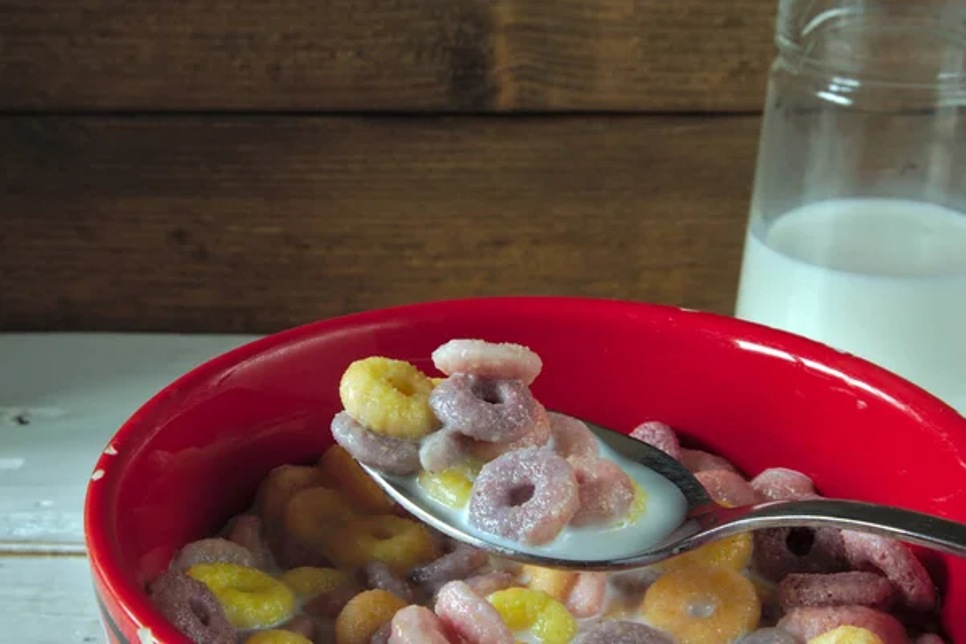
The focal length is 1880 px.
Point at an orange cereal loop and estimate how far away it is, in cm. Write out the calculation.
Pixel: (382, 543)
Opposite edges: (326, 543), (438, 546)
Size in the image = √((438 − 326)² + (546 − 543)²) = 112 px
Actual size ≈ 1.6 cm
Distance = focal length × actual size ÷ size in the image = 1880 × 1.6 ÷ 112 = 26.9 cm
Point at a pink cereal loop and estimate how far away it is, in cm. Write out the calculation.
Pixel: (488, 359)
Opposite edges: (433, 355), (541, 366)
Size in the image = √((541 − 433)² + (366 − 355)²) = 109 px
Actual size ≈ 1.5 cm
Distance = focal length × actual size ÷ size in the image = 1880 × 1.5 ÷ 109 = 25.9 cm
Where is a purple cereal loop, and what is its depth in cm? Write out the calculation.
Pixel: (836, 590)
Opposite edges: (778, 590), (894, 590)
Size in the image = 894 − 778 = 116 px
Actual size ≈ 1.6 cm
Distance = focal length × actual size ÷ size in the image = 1880 × 1.6 ÷ 116 = 25.9 cm
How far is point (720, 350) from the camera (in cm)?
28.4
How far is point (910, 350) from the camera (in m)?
0.328
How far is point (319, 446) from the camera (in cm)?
28.8
